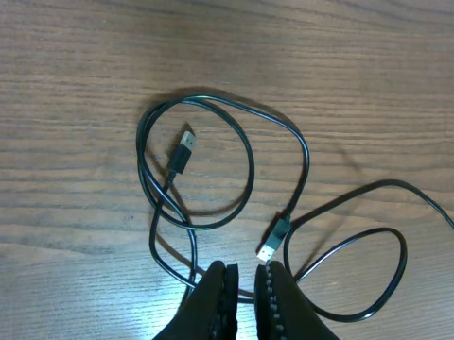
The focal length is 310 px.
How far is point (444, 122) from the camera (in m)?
0.316
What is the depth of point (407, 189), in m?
0.309
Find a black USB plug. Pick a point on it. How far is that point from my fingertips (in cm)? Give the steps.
Where the fingertips would meet: at (243, 279), depth ≈ 9.5 cm
Black USB plug: at (181, 156), depth ≈ 24.6 cm
Forward = object depth − fingertip depth = 24.6 − 9.5 = 15.1 cm
Right of the fingertips ≈ -5.2 cm
Down from the fingertips ≈ -4.5 cm
Straight-line distance = √(forward² + right² + down²) = √(15.1² + (-5.2)² + (-4.5)²) = 16.6 cm
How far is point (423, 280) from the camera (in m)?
0.321
